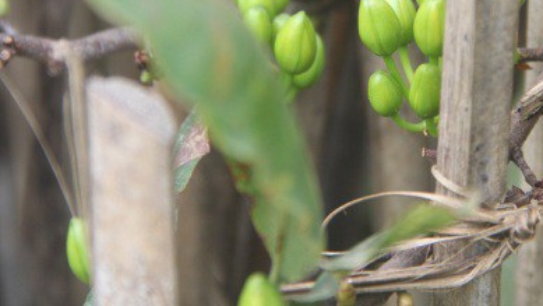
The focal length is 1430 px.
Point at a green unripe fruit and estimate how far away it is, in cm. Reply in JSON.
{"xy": [78, 249], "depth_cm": 45.3}
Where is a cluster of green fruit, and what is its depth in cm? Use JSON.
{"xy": [418, 27], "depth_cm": 43.6}
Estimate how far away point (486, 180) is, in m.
0.409
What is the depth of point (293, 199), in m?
0.348
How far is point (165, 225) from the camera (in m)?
0.367
